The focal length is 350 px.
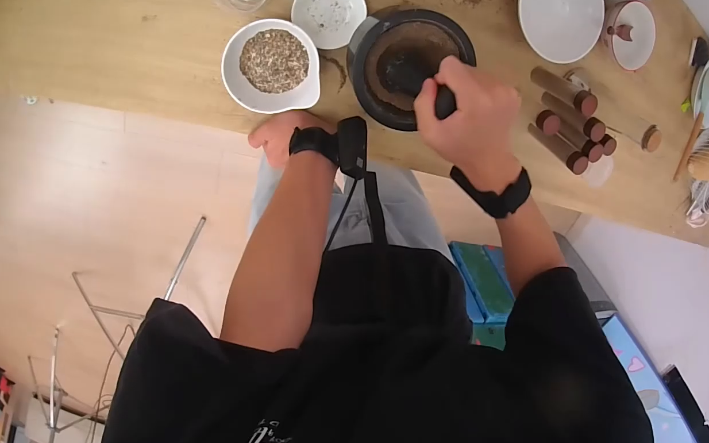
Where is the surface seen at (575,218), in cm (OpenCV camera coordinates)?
(132.7, 0.5, 182.8)

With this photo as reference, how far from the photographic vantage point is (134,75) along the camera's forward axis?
0.379 m

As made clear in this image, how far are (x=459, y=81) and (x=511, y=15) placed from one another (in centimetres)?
22.9

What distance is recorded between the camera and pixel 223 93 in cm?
41.4

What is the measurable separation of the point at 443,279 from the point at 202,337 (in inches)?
15.06

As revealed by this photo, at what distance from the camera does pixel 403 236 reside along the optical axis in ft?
1.804

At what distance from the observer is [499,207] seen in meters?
0.334

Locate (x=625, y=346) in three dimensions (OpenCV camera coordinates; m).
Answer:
(1.299, 0.645, 1.268)

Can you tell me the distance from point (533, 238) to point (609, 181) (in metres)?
0.468

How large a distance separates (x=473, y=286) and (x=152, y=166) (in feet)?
4.867

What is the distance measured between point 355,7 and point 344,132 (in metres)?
0.153

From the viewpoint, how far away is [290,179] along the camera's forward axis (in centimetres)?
35.9

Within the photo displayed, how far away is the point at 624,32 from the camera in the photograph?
375 mm

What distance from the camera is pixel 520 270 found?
1.224 feet

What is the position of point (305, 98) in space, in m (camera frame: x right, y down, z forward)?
(-0.058, -0.142, 0.393)

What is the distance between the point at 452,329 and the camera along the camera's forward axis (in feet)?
1.513

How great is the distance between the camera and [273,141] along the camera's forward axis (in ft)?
1.480
